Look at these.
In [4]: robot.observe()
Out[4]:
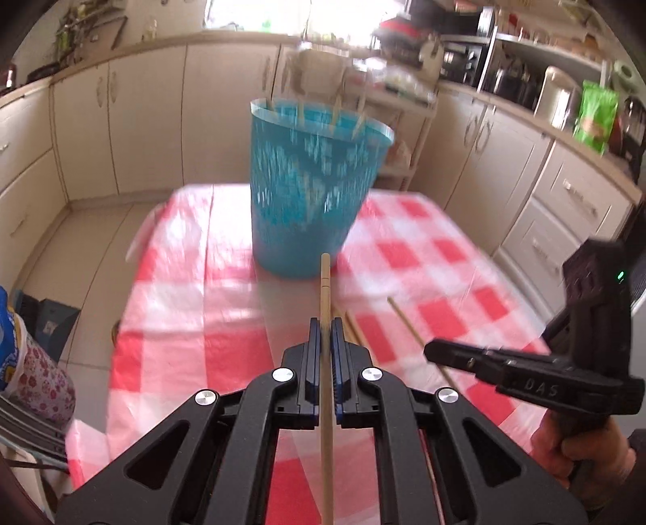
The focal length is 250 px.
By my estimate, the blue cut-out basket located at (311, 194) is 0.186m from the camera.
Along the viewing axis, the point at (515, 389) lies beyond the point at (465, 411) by 0.031m.
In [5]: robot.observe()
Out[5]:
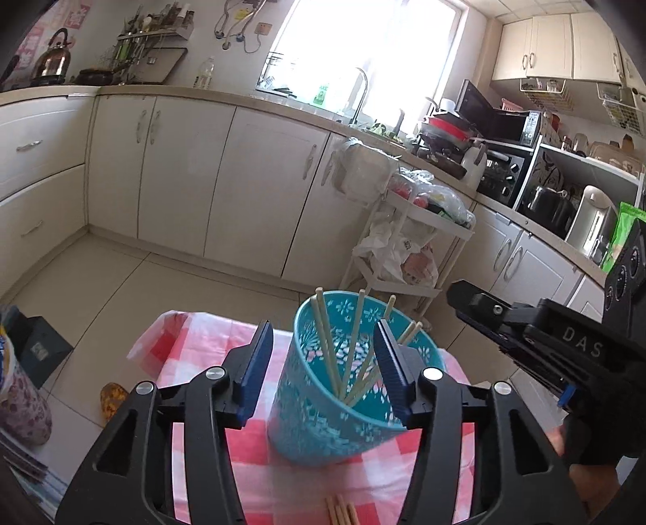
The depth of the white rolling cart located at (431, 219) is 0.747m.
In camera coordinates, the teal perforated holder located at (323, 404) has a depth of 0.128m.
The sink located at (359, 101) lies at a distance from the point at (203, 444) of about 1.619m.
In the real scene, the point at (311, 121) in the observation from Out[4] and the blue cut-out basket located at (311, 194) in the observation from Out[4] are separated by 0.120m, point to point.
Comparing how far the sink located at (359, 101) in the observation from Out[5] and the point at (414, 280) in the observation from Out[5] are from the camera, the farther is the sink located at (359, 101) in the observation from Out[5].
